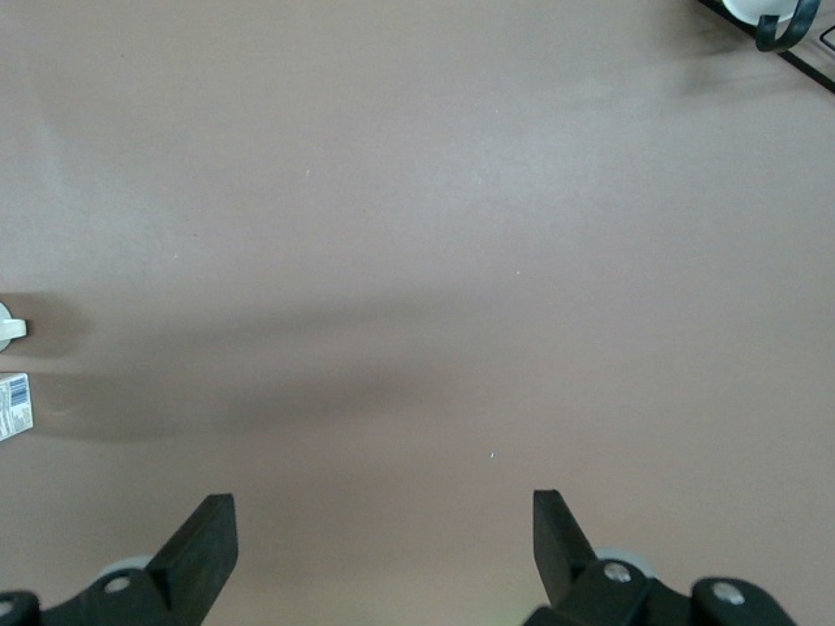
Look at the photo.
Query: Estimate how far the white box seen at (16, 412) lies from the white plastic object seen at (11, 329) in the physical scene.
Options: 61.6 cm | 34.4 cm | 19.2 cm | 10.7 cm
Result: 10.7 cm
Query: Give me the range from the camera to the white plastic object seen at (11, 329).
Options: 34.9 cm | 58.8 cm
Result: 58.8 cm
